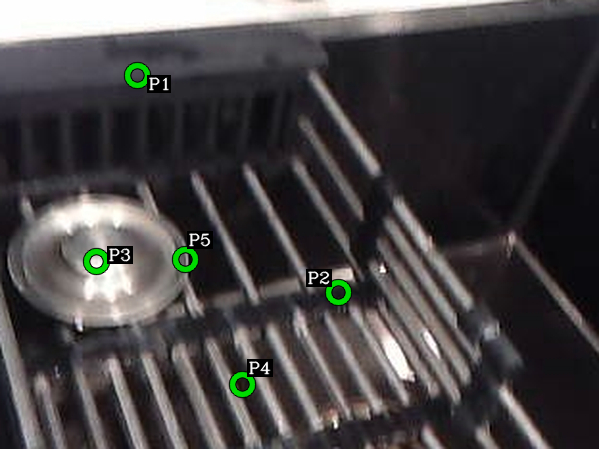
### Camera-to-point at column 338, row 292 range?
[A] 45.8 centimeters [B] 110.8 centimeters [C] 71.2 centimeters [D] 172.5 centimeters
A

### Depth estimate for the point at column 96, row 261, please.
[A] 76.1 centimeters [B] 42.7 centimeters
B

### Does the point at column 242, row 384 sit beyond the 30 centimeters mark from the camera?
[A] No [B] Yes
B

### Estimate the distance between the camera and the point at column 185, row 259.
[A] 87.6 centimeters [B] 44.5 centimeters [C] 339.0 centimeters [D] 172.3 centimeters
B

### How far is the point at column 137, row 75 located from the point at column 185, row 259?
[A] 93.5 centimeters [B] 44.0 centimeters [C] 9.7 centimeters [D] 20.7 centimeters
C

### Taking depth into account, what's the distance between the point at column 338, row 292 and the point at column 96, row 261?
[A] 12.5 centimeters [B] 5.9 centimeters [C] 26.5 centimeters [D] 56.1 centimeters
A

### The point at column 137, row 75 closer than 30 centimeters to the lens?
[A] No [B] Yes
A

